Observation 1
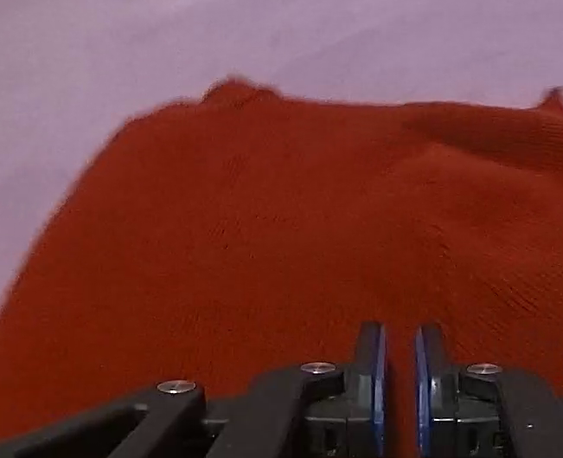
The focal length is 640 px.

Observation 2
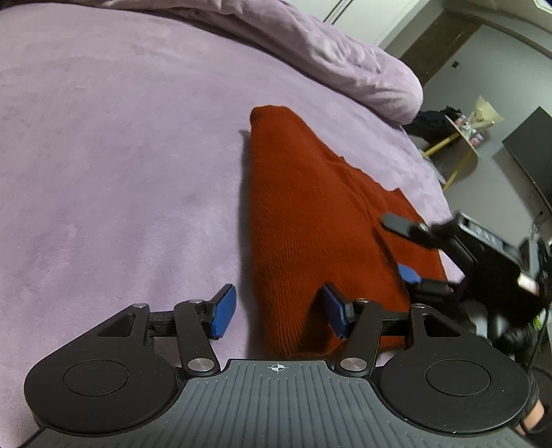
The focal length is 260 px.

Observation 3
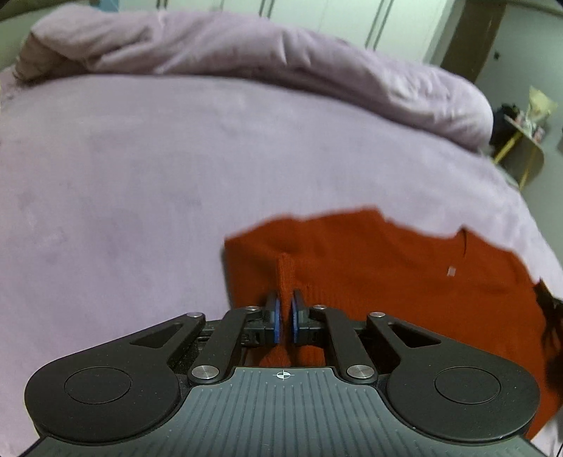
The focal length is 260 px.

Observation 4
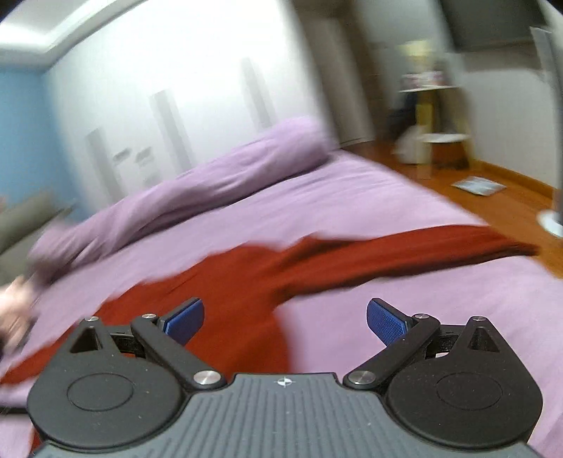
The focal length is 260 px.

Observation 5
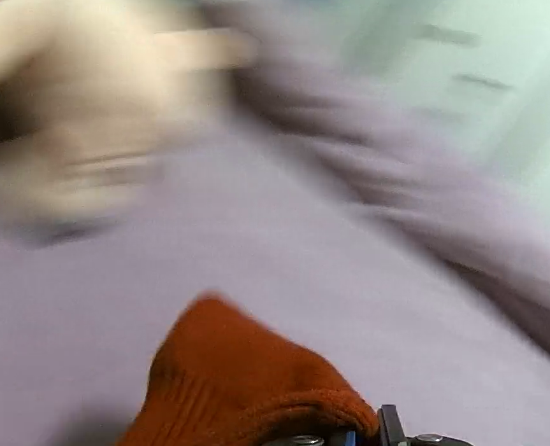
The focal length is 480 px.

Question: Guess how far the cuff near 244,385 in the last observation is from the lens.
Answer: roughly 15.5 centimeters

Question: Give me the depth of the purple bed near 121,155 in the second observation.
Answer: roughly 18.4 centimeters

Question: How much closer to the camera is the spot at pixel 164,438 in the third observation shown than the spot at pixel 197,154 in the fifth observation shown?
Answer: 60.8 centimeters

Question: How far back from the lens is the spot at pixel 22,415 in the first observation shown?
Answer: roughly 17.5 centimeters

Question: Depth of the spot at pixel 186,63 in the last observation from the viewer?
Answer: roughly 42.8 centimeters

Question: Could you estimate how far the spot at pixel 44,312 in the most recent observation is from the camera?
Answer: roughly 29.7 centimeters

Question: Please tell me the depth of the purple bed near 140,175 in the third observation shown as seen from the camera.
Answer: roughly 26.2 centimeters

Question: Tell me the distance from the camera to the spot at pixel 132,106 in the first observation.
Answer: roughly 40.6 centimeters

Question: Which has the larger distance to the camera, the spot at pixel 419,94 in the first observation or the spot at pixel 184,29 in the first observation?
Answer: the spot at pixel 184,29 in the first observation

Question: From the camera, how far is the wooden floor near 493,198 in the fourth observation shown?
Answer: roughly 115.6 centimeters

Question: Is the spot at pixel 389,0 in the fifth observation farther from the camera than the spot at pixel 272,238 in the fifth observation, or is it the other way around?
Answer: the spot at pixel 389,0 in the fifth observation

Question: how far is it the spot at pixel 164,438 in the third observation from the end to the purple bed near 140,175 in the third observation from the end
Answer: roughly 28.4 centimeters

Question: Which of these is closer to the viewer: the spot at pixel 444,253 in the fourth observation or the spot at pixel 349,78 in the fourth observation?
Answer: the spot at pixel 444,253 in the fourth observation

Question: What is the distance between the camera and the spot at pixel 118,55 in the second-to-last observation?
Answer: roughly 163.2 centimeters

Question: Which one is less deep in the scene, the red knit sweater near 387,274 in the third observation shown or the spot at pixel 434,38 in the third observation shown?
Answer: the red knit sweater near 387,274 in the third observation shown

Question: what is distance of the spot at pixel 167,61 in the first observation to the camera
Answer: roughly 43.3 centimeters

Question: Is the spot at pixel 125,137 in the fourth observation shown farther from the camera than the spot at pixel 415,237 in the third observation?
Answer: yes

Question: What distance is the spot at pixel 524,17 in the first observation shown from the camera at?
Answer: roughly 33.3 centimeters

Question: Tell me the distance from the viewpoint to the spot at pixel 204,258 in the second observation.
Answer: roughly 17.7 centimeters

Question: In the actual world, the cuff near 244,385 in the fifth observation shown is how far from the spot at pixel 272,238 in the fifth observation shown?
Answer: roughly 40.1 centimeters

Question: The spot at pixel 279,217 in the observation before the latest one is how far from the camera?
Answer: roughly 63.6 centimeters

